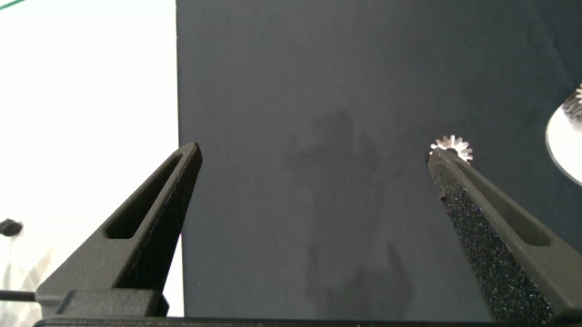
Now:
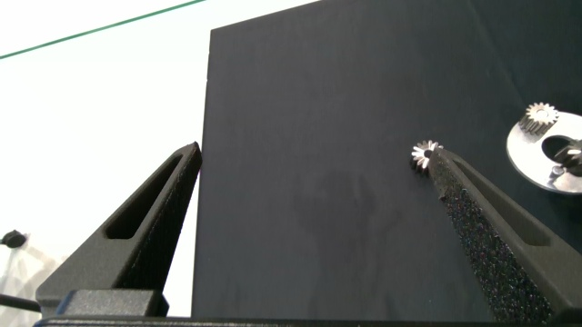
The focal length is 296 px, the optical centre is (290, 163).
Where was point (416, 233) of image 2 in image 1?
[435, 249]
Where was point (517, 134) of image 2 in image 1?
[561, 121]
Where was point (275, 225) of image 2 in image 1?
[270, 242]
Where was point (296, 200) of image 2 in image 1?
[292, 210]
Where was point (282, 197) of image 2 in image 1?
[276, 207]
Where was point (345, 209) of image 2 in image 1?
[350, 220]
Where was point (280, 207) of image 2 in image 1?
[275, 220]
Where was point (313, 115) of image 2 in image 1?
[307, 102]
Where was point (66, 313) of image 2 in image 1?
on the gripper
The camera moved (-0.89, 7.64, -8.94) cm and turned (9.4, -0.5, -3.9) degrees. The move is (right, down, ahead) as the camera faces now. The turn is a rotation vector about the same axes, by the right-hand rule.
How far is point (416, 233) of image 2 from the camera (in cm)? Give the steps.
Same point in image 1: (435, 249)
Lens distortion: small
Without the rotation = (435, 249) rotated by (-9.4, 0.5, 3.9) degrees = (440, 316)
Parallax in y = 316 − 233 = 83 px
Pixels from centre = 316 − 163 = 153 px
Depth = (focal length × move down − pixels from centre × move ahead) / parallax = (296 × 7.64 − 153 × (-8.94)) / 83 = (2261.44 − (-1367.82)) / 83 = 3629.26 / 83 = 43.7 cm
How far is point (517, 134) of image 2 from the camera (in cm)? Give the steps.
Same point in image 1: (561, 121)
Lens distortion: small
Without the rotation = (561, 121) rotated by (-9.4, 0.5, 3.9) degrees = (565, 188)
Parallax in y = 188 − 134 = 54 px
Pixels from centre = 188 − 163 = 25 px
Depth = (focal length × move down − pixels from centre × move ahead) / parallax = (296 × 7.64 − 25 × (-8.94)) / 54 = (2261.44 − (-223.5)) / 54 = 2484.94 / 54 = 46.0 cm
